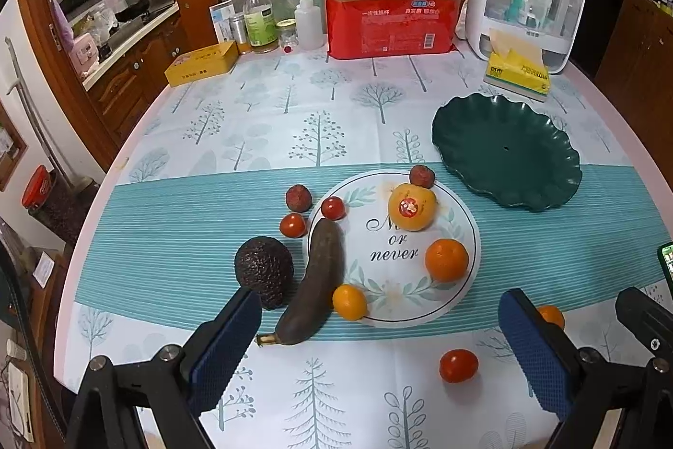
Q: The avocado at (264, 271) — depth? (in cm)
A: Maybe 24.8 centimetres.
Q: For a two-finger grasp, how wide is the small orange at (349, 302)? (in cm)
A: Somewhere near 3.1 centimetres.
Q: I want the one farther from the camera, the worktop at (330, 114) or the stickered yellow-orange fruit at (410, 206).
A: the worktop
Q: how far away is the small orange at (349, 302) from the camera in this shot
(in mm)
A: I'd estimate 257 millimetres.
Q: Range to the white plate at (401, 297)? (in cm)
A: About 28.8 centimetres from the camera.
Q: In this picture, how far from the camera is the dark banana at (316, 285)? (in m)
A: About 0.263 metres.
